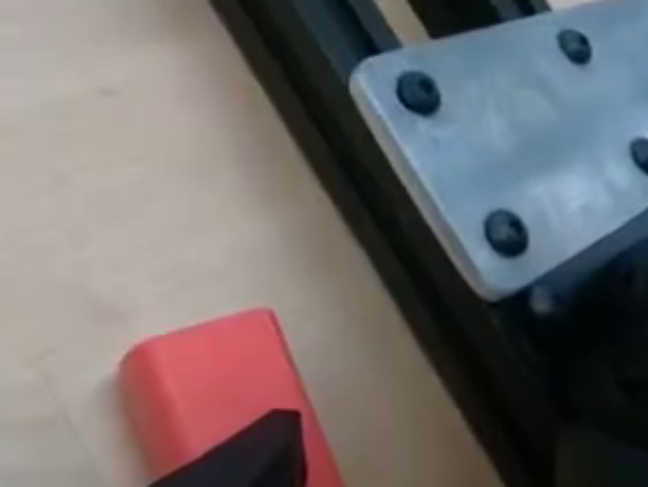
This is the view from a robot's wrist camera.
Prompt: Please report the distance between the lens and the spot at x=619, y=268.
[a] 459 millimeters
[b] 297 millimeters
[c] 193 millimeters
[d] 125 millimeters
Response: d

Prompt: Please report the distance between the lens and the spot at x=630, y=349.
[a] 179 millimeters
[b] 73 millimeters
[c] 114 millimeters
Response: c

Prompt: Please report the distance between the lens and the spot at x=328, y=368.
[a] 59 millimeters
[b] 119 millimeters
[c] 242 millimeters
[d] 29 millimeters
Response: b

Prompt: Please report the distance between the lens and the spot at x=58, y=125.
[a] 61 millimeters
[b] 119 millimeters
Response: b

